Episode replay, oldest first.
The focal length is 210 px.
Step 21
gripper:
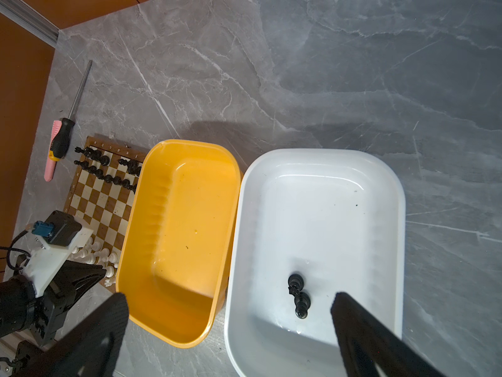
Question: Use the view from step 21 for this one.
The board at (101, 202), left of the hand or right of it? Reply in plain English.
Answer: Compared with the jaws, the board at (101, 202) is off to the left.

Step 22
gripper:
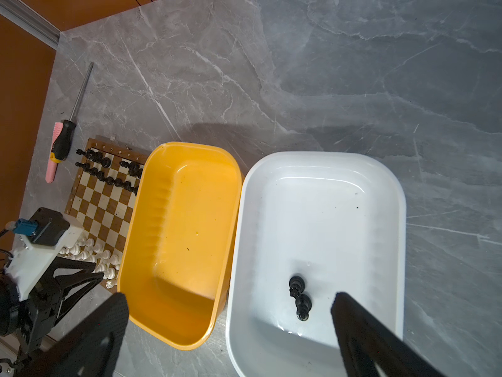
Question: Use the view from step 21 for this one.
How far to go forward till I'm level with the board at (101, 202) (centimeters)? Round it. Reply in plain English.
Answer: The remaining forward travel before the fingers are even with the board at (101, 202) is 30 centimetres.

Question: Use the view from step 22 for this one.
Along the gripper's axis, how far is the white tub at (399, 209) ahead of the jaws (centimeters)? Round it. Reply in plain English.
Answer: Ignoring sideways offset, the white tub at (399, 209) is ahead of the fingertips along the gripper's axis by 10 centimetres.

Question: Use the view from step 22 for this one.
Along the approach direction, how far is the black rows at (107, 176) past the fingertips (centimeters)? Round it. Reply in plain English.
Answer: The forward offset of the black rows at (107, 176) from the gripper's fingertips along the gripper's axis is 33 centimetres.

